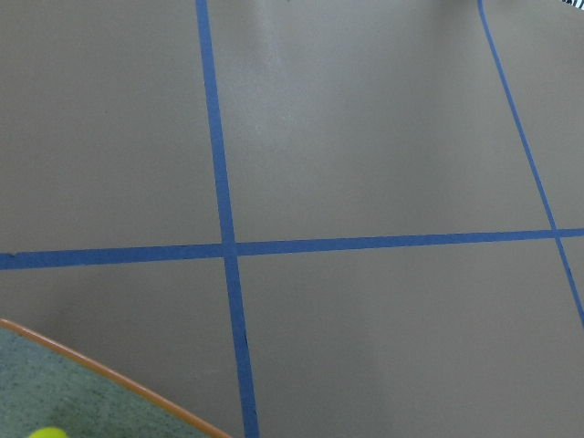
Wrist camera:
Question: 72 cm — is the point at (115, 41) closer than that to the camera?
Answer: Yep.

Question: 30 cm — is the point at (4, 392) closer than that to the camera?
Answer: Yep.

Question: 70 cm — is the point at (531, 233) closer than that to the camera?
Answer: Yep.

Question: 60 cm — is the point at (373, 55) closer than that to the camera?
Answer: Yep.

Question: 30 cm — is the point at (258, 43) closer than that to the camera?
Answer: Nope.

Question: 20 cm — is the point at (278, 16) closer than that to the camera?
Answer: Nope.

